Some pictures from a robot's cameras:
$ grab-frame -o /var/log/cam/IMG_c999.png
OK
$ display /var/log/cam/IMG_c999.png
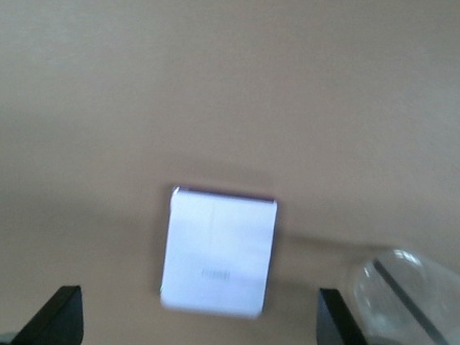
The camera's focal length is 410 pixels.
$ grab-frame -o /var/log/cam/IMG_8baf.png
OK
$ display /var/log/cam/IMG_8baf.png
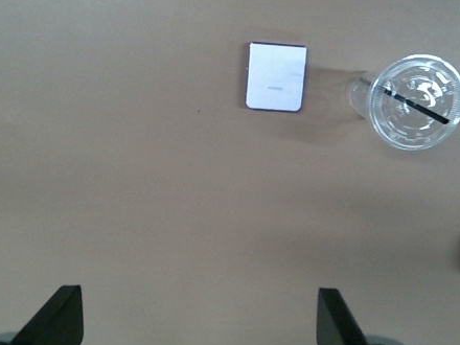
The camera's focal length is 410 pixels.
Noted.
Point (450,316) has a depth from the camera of 632 millimeters.
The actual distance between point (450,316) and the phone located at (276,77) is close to 457 millimeters.
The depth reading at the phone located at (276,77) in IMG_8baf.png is 528 millimeters.
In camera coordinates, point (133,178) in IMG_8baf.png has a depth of 578 millimeters.
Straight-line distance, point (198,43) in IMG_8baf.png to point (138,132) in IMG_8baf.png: 147 millimeters.
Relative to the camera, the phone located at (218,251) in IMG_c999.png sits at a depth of 291 millimeters.
